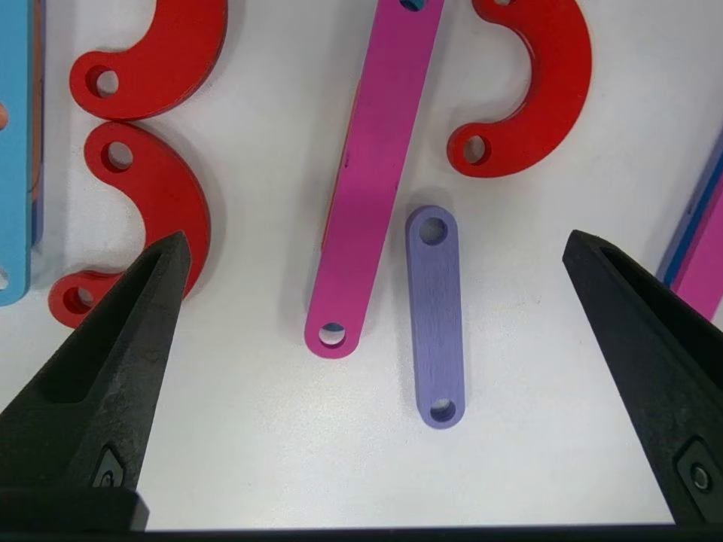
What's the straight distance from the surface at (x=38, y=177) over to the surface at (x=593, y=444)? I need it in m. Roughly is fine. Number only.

0.24

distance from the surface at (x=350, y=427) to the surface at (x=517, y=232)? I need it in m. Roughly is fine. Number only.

0.10

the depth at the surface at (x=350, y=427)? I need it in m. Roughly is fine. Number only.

0.19

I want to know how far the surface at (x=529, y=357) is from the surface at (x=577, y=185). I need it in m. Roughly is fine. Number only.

0.07

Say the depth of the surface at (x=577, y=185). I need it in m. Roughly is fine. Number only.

0.18

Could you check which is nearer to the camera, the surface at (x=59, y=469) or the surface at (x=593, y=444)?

surface at (x=59, y=469)

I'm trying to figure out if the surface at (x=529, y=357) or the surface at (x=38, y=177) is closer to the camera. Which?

surface at (x=38, y=177)

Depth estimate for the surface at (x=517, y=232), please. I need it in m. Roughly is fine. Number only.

0.18

